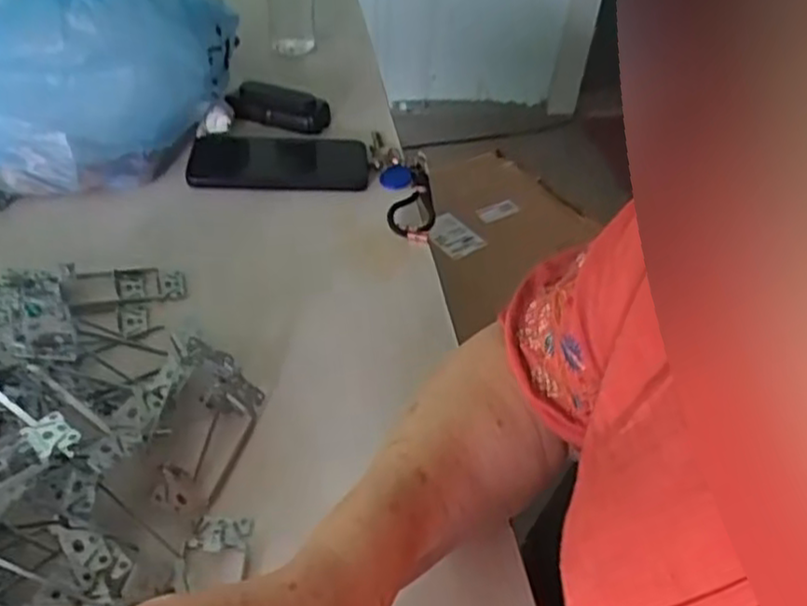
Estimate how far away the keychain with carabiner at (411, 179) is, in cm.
68.9
